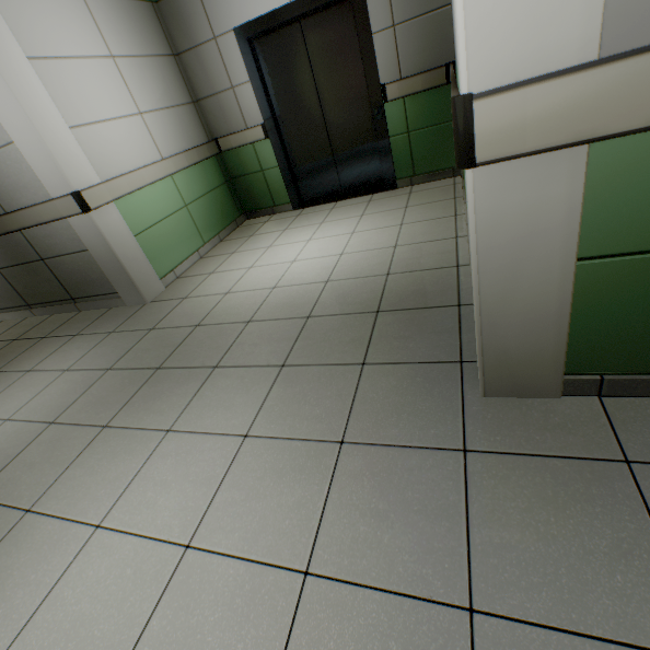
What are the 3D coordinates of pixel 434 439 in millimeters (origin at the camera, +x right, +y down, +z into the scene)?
(447, 462, 1425)

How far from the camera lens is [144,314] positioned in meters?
3.38

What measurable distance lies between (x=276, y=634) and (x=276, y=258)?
120 inches

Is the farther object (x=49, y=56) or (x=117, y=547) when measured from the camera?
(x=49, y=56)

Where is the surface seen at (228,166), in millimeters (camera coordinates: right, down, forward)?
(-1365, -2239, 4916)

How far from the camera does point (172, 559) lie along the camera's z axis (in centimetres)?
133

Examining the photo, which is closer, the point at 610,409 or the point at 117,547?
the point at 610,409

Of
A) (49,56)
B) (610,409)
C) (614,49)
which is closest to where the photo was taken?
(614,49)

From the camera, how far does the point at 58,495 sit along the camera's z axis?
69.5 inches

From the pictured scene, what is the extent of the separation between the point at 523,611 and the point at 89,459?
205cm

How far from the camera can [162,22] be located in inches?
158

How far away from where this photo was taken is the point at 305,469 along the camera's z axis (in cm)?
148

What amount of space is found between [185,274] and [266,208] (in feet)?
5.76

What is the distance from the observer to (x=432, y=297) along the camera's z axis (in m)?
2.25

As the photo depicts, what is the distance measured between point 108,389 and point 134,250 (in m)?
1.62

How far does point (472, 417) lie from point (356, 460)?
51cm

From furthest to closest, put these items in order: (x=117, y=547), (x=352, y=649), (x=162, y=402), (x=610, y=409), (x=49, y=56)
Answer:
(x=49, y=56) > (x=162, y=402) > (x=117, y=547) > (x=610, y=409) > (x=352, y=649)

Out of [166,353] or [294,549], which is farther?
[166,353]

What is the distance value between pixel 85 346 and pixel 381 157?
12.4ft

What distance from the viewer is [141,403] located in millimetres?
2202

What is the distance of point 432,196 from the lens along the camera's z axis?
12.6 ft

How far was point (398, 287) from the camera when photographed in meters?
2.47

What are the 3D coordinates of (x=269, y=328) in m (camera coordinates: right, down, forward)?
(-0.39, 0.03, 2.50)
